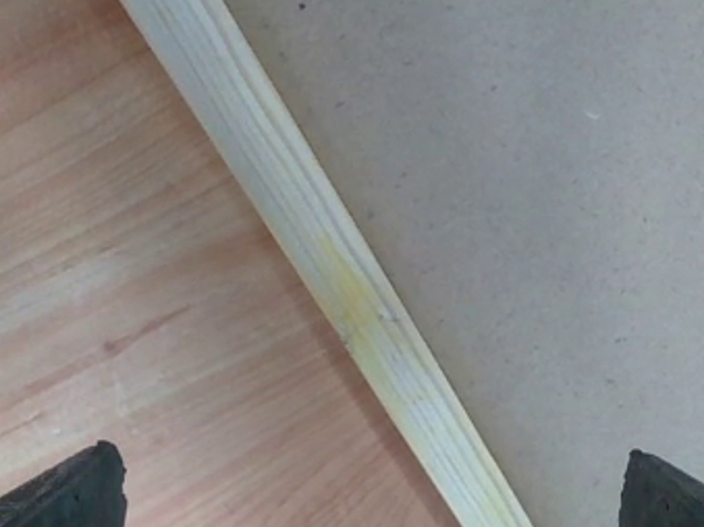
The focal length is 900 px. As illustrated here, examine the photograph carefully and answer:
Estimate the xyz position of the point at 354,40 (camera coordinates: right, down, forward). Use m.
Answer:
(0.001, -0.043, 0.183)

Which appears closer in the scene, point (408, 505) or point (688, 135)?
point (688, 135)

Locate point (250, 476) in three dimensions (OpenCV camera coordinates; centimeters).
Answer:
(-2.4, 5.1, 21.3)

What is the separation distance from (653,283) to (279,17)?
10.6 cm

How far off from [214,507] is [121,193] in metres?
0.08

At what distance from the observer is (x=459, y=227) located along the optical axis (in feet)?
0.66

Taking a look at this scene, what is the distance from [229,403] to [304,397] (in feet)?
0.06

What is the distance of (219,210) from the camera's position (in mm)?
190

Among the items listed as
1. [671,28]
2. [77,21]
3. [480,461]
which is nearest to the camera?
[77,21]

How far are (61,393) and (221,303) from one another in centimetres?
4.1

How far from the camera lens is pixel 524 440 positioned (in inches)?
8.79

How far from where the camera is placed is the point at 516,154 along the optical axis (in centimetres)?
19.7

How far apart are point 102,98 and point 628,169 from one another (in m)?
0.11

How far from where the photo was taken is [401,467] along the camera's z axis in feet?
0.72

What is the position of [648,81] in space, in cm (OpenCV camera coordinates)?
(6.4, -3.9, 19.7)

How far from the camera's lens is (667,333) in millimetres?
220

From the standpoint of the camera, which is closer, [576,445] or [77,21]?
[77,21]

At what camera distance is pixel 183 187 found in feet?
0.61

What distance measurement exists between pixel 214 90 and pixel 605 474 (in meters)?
0.14

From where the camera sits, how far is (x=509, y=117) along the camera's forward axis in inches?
7.63

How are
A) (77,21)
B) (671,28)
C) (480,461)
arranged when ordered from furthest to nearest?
(480,461) > (671,28) > (77,21)

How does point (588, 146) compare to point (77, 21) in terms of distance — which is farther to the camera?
point (588, 146)

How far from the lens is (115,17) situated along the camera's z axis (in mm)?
174
